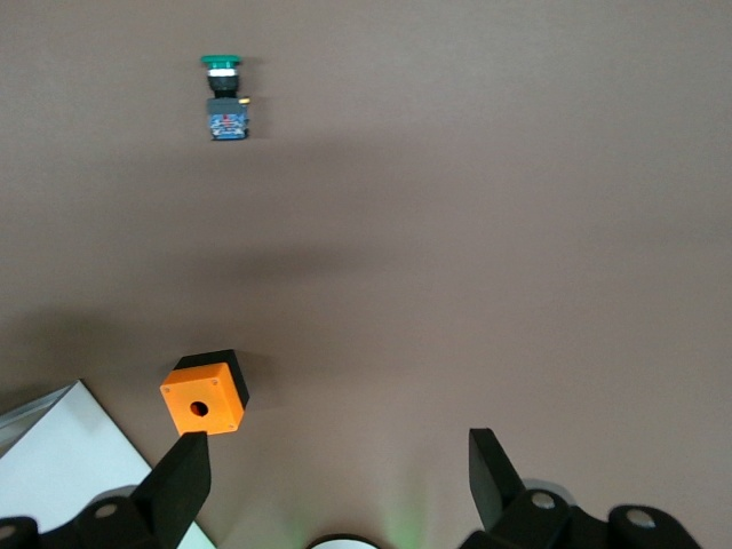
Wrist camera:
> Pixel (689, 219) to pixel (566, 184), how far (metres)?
approx 0.15m
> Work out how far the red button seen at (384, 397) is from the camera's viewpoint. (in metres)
I can't tell, because I don't see any red button.
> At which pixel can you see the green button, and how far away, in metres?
(223, 63), 0.42m
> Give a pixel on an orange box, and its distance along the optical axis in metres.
(204, 395), 0.52m
